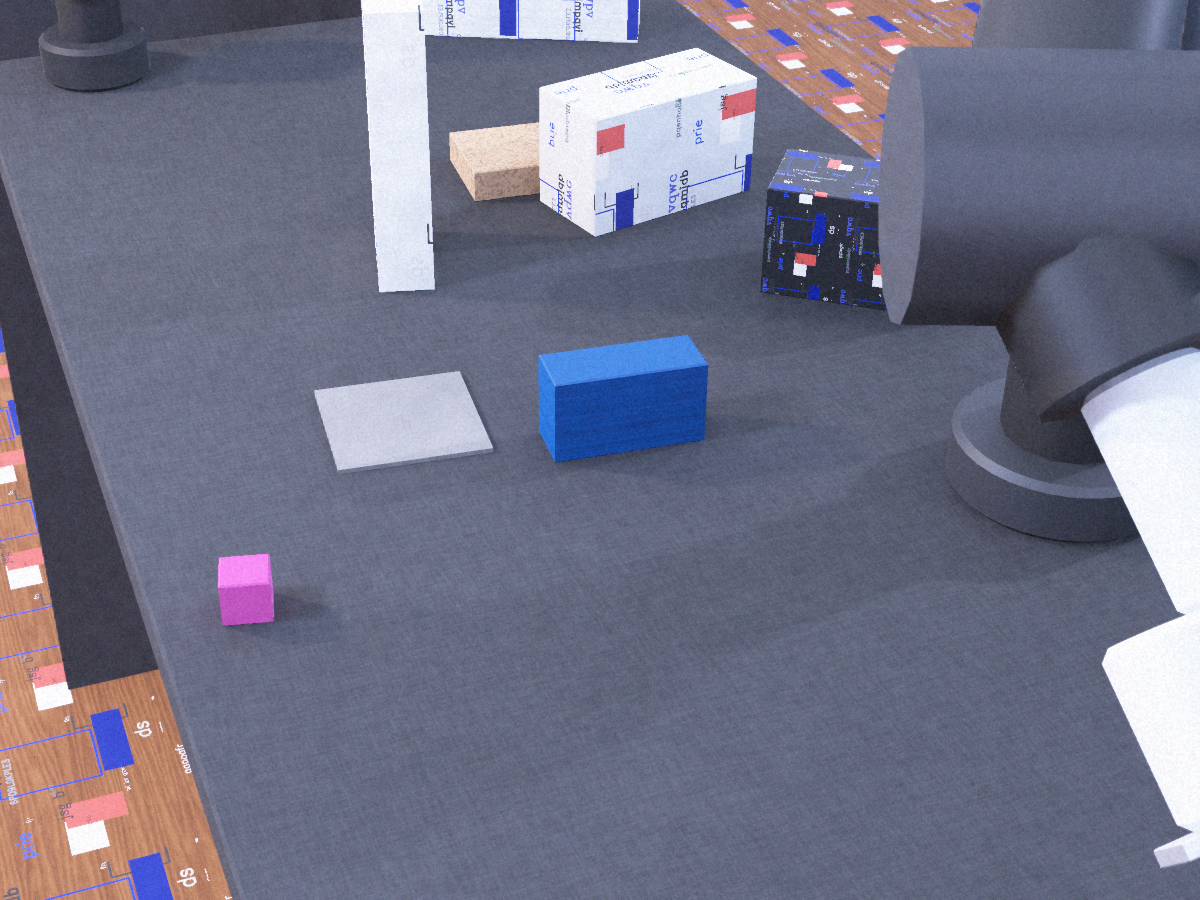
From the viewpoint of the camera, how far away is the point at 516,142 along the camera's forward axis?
1333 millimetres

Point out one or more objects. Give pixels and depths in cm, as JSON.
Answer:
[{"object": "tile", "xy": [401, 422], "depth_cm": 105.4}, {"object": "box", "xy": [646, 140], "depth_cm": 124.5}]

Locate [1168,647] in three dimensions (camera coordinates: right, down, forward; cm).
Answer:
(17.2, 6.0, 56.1)

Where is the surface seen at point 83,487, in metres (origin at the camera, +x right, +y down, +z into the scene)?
(-0.514, 0.037, 1.848)

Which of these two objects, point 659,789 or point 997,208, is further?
point 659,789

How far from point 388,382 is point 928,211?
1.830ft

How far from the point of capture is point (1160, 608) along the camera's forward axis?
92.4cm

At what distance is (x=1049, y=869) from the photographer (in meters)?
0.775

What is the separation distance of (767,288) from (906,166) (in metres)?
0.580

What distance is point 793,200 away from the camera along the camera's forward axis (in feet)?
3.789

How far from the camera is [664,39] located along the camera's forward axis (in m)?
1.572

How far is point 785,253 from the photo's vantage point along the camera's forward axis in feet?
3.857

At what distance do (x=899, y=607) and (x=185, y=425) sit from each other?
416 mm

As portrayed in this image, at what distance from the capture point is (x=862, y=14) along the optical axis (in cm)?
372.5

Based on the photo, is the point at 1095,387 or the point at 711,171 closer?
the point at 1095,387

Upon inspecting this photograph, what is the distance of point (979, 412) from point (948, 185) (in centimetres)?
44.6

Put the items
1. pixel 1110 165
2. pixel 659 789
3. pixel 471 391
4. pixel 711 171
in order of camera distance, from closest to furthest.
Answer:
pixel 1110 165 → pixel 659 789 → pixel 471 391 → pixel 711 171

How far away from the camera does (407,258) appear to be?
117.7cm
